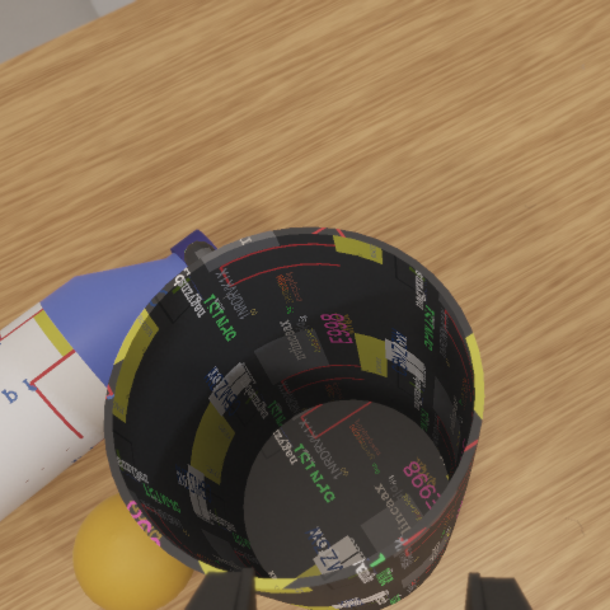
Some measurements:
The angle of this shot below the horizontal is 61°.
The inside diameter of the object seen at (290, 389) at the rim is 9.4 centimetres.
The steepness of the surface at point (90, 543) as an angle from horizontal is 26°.
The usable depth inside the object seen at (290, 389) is 10.9 centimetres.
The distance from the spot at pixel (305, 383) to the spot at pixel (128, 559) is 8.6 centimetres.
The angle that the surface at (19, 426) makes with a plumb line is 48°.
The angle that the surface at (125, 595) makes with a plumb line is 35°.
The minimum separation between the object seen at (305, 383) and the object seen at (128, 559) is 1.2 centimetres.
